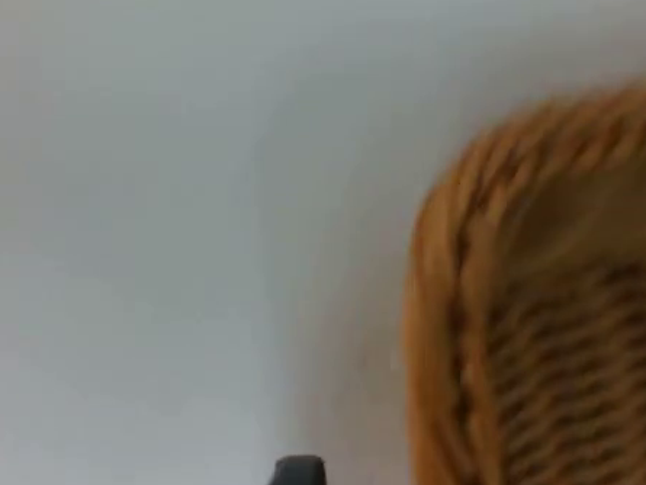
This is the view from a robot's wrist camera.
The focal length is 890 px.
Input: Tell me the distance from the viewpoint to the spot at (517, 404). Answer in centimeters.
Output: around 21.7 centimetres
Input: Tell me the distance from the viewpoint to the spot at (442, 55). Answer in centimeters.
Output: around 23.1 centimetres
Input: Tell me the distance from the viewpoint to the spot at (103, 58). Answer in centimeters.
Output: around 20.9 centimetres
Input: Tell me the distance from the viewpoint to the spot at (378, 320). Answer in centimeters.
Output: around 22.5 centimetres
Input: Tell me the distance from the viewpoint to the spot at (141, 66). Answer in centimeters.
Output: around 21.1 centimetres
Input: Tell me the distance from the viewpoint to the spot at (518, 449). Answer in centimeters.
Output: around 21.6 centimetres
